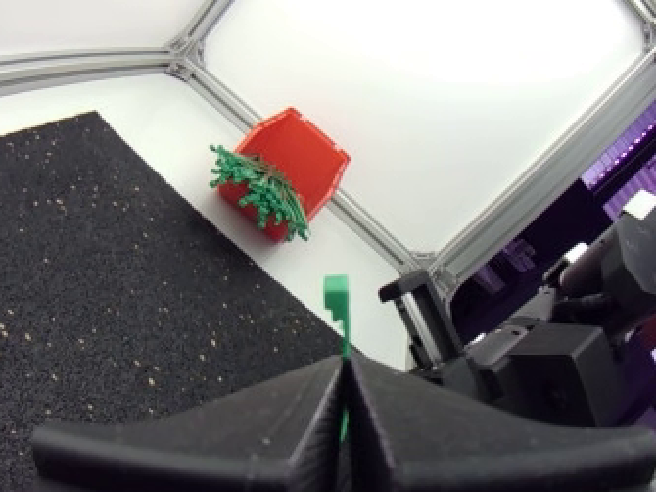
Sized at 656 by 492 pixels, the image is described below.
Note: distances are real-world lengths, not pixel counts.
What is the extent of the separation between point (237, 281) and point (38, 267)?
240 mm

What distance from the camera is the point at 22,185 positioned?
365 mm

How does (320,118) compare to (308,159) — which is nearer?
(308,159)

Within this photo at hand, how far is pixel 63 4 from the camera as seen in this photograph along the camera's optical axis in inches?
18.11

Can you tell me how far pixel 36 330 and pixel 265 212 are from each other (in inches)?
11.08

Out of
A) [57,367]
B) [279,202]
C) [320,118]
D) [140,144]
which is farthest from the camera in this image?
[320,118]

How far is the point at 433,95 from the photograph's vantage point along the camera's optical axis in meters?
0.803

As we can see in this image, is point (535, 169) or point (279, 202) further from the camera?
point (535, 169)

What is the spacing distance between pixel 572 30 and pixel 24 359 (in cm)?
95.7

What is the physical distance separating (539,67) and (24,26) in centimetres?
86.2

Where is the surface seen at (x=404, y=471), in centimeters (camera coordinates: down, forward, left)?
(2.2, 3.9, -0.7)

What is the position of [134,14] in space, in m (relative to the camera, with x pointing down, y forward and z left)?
(-0.389, 0.626, 0.331)

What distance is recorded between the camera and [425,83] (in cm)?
79.7

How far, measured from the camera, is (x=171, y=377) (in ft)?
1.168

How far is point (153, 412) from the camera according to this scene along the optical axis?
0.318 m

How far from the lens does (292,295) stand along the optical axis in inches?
22.60

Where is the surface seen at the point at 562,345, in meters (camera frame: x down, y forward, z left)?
(0.045, 0.177, -0.106)

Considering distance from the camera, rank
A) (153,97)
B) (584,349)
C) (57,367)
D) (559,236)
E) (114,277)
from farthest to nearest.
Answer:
(559,236) → (153,97) → (114,277) → (57,367) → (584,349)

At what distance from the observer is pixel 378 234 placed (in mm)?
901

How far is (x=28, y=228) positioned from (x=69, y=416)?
7.14 inches

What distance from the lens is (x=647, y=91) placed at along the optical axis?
2.192ft

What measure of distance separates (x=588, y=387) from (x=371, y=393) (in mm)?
142

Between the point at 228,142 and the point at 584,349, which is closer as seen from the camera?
the point at 584,349
